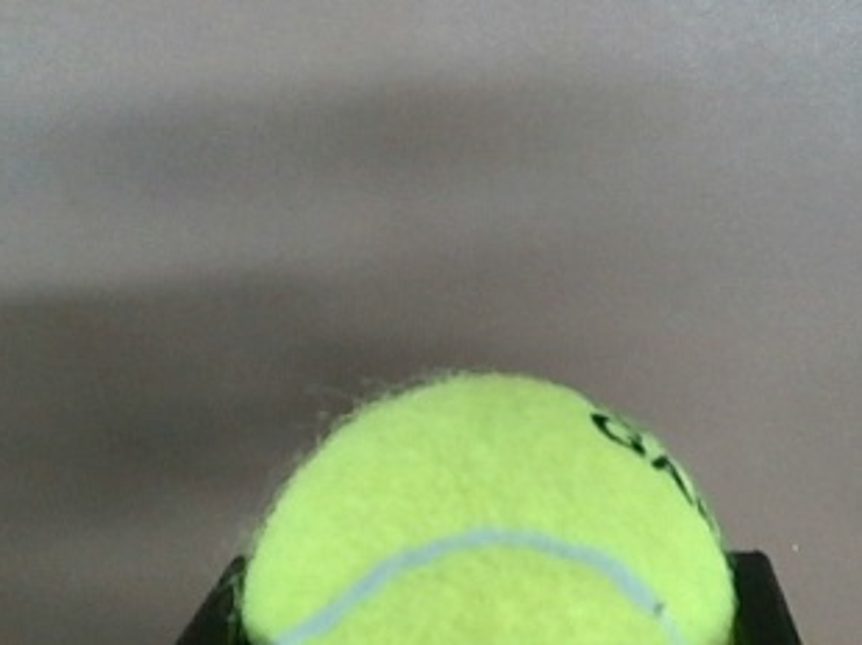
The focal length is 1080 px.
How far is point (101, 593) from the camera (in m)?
0.37
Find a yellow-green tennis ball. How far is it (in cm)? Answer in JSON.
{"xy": [493, 604], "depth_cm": 11.3}
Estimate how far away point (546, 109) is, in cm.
33.5
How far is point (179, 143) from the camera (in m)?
0.34
